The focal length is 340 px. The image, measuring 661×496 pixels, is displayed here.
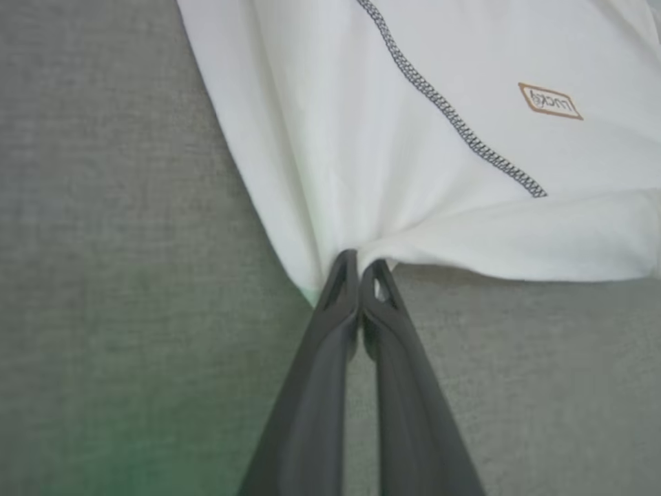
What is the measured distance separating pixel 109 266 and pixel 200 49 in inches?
3.15

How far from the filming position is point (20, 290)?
8.7 centimetres

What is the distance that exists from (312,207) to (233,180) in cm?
2.8

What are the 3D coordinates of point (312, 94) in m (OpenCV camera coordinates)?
(-0.006, -0.055, 0.119)

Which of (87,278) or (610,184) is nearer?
(87,278)

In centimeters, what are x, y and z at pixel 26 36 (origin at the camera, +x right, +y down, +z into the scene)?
(-9.5, -6.5, 10.1)

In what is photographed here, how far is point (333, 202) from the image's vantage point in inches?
4.32

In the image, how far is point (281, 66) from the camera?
0.118m

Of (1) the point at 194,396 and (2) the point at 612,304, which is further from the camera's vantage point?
(2) the point at 612,304

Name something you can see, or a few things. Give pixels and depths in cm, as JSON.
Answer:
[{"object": "small tan-edged label", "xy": [550, 100], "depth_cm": 18.6}]

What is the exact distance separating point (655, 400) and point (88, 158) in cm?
26.8

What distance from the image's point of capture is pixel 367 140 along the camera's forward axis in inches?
4.91

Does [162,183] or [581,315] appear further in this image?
[581,315]

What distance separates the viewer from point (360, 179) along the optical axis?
11.8 cm

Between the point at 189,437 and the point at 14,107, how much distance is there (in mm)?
105

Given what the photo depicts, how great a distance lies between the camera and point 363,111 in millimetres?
129

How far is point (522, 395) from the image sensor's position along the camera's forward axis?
13.0 centimetres

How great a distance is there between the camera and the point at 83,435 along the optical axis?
8.4 cm
